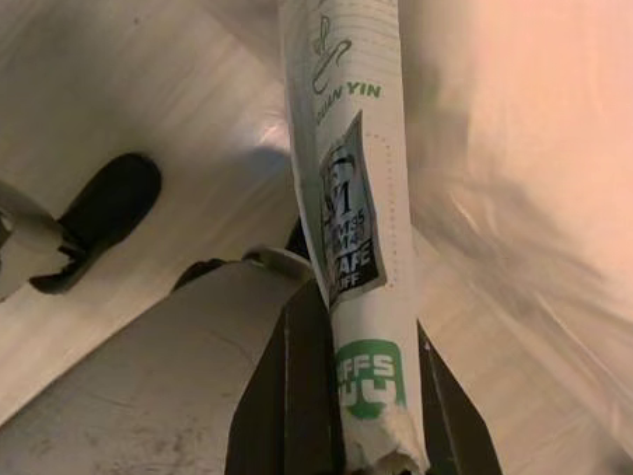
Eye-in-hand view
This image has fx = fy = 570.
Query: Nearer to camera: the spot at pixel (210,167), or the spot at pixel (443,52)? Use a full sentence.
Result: Of the spot at pixel (210,167) and the spot at pixel (443,52), the one in front from the camera's view is the spot at pixel (443,52).
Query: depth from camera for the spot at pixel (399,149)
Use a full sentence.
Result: The camera is separated from the spot at pixel (399,149) by 7.9 cm.
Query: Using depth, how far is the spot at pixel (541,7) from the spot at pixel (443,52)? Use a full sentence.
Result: The spot at pixel (541,7) and the spot at pixel (443,52) sit about 3.0 cm from each other.
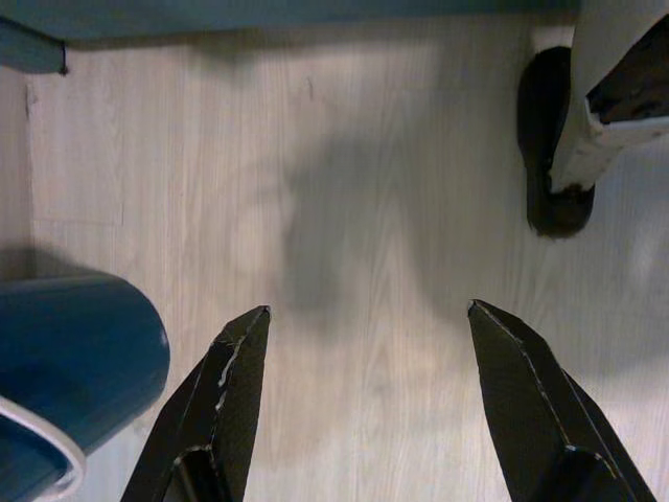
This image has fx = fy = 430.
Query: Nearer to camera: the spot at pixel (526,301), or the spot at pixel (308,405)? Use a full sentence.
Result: Of the spot at pixel (526,301) and the spot at pixel (308,405), the one in front from the camera's view is the spot at pixel (526,301).
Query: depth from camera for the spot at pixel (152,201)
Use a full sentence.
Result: The camera is separated from the spot at pixel (152,201) by 60.7 cm.
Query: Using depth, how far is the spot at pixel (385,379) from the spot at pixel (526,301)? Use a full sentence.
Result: The spot at pixel (385,379) and the spot at pixel (526,301) sit about 19.2 cm from each other.
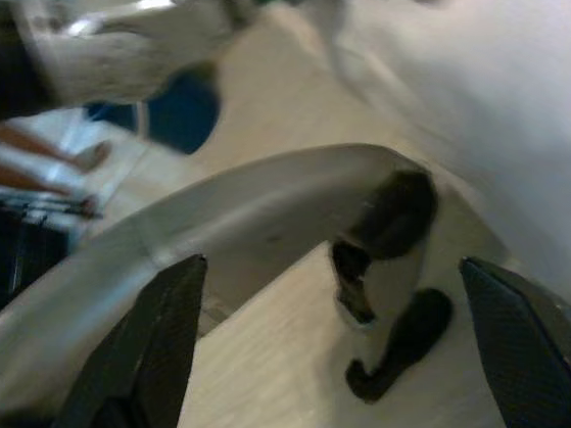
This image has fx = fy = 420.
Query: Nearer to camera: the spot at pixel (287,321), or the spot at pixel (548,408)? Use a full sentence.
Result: Of the spot at pixel (287,321) and the spot at pixel (548,408), the one in front from the camera's view is the spot at pixel (548,408).
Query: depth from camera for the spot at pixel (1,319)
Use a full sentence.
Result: The camera is separated from the spot at pixel (1,319) by 22.1 cm.
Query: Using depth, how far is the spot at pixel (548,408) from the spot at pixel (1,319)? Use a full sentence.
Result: The spot at pixel (548,408) and the spot at pixel (1,319) sit about 24.7 cm from each other.
